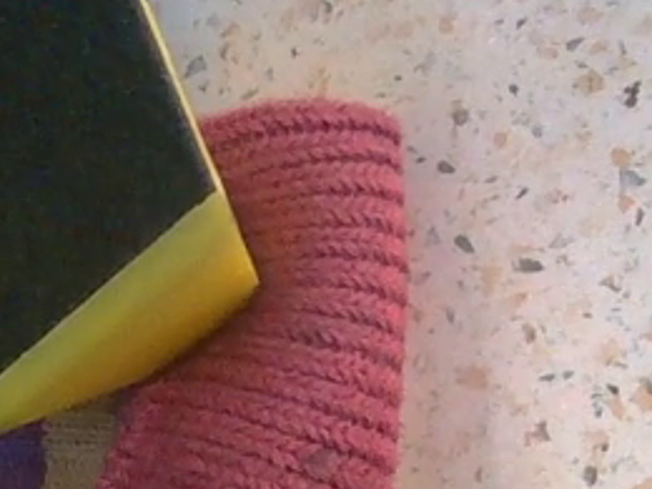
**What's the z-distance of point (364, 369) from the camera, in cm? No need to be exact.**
Maybe 10 cm.

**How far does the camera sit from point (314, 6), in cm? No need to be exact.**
Estimated at 14 cm.

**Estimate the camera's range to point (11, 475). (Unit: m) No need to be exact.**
Approximately 0.12 m.

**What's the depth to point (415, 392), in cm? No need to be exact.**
Around 12 cm.

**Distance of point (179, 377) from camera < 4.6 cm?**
no

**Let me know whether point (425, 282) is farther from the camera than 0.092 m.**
yes

